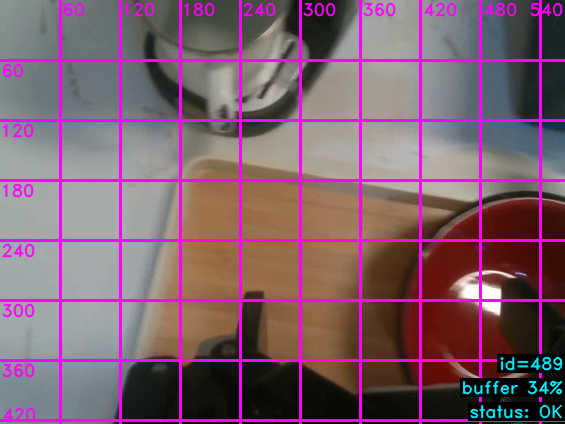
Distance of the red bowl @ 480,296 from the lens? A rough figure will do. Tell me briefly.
About 0.36 m.
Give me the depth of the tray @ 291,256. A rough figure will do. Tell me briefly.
Looks like 0.36 m.
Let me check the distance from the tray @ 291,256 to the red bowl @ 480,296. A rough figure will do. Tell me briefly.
~0.13 m
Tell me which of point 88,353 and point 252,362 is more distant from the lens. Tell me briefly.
Point 88,353.
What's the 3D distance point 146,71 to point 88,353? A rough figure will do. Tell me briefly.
They're about 0.19 m apart.
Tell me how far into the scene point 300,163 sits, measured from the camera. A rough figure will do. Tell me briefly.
The depth is 0.37 m.
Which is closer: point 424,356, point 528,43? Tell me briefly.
Pretty sure it's point 424,356.
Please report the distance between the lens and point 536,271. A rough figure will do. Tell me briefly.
Estimated at 0.35 m.
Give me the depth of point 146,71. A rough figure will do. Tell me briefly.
0.38 m or so.
